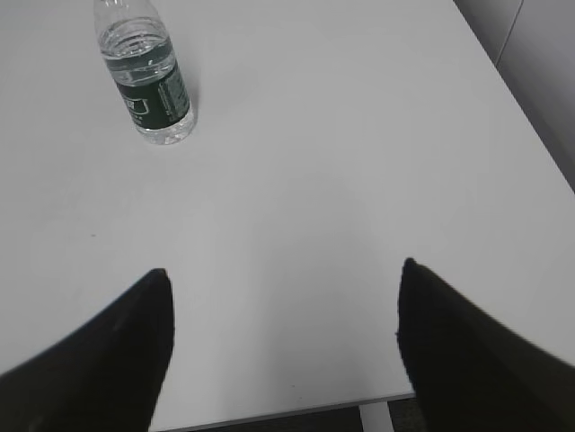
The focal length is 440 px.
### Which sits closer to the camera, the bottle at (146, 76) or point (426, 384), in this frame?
Point (426, 384)

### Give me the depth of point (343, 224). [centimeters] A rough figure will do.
39 cm

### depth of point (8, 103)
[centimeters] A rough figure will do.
49 cm

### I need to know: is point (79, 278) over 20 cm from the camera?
Yes

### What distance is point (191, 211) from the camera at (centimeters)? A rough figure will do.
40 cm

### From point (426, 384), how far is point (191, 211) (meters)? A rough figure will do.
0.33 m

